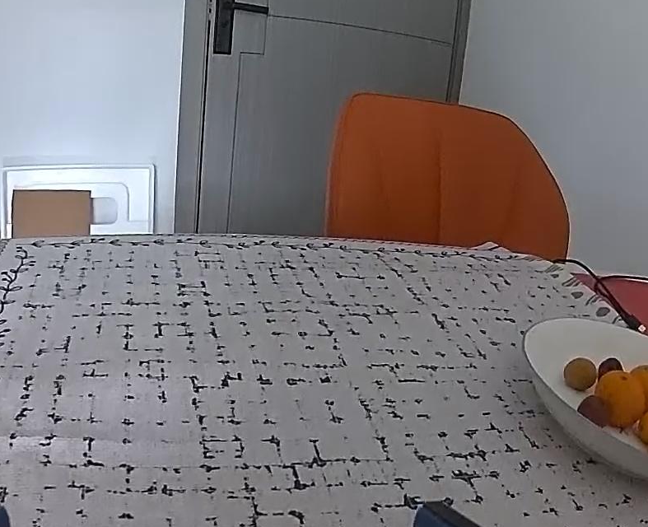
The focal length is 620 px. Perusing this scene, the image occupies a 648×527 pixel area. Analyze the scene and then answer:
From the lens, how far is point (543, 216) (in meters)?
1.037

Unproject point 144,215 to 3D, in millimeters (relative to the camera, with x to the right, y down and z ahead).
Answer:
(-539, -154, 1817)

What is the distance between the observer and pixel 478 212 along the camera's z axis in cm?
105.1

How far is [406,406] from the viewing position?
41.1 cm

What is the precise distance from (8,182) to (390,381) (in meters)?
1.597

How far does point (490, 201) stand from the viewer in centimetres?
105.3

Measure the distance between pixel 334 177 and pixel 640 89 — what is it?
803mm

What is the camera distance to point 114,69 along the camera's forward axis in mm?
1661

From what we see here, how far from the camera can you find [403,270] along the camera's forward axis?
2.126ft

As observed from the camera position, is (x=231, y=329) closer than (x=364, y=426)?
No

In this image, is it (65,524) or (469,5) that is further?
(469,5)

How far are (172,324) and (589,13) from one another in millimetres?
1348

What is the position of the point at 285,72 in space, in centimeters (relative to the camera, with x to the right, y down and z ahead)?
(-10.0, -58.0, 179.9)

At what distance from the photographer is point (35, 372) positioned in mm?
371

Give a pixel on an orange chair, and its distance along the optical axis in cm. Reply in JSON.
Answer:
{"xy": [446, 181], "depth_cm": 104.1}

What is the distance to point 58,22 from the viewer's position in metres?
1.563

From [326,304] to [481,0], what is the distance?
162.0 cm

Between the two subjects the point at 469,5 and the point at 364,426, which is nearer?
the point at 364,426
